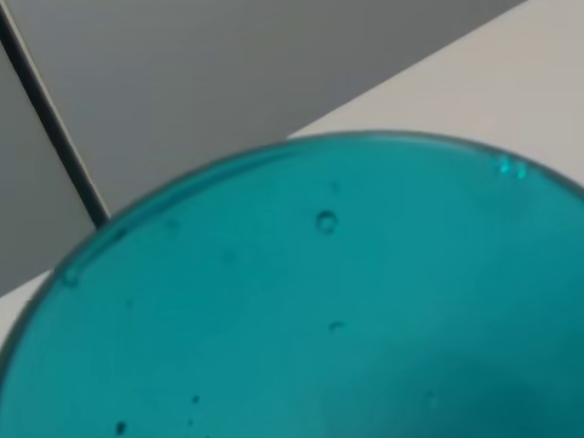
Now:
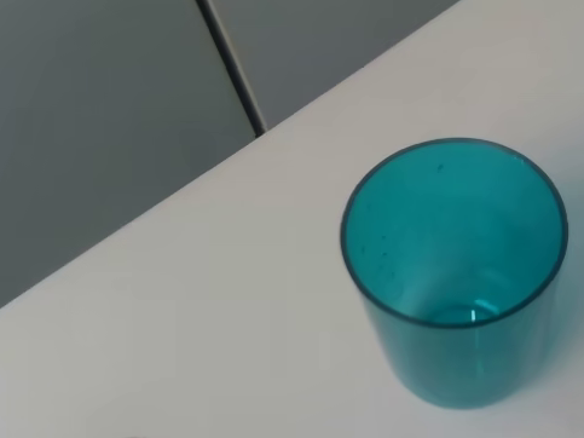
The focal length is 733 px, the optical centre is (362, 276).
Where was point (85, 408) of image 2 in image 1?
out of view
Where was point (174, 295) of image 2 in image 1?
out of view
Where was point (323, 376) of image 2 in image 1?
out of view
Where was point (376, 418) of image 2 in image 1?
out of view
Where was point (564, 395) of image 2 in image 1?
out of view
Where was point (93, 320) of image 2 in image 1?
out of view
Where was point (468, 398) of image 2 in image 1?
out of view
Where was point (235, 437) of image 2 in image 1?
out of view
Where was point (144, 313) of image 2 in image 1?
out of view
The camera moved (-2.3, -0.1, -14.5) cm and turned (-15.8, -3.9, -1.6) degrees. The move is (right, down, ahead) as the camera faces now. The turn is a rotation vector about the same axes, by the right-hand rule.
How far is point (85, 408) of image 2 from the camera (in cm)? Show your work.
In image 1: out of view, so can't triangulate
Depth by eye: about 32.0 cm
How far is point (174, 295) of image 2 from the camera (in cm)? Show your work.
In image 1: out of view, so can't triangulate
Depth by eye: about 34.0 cm
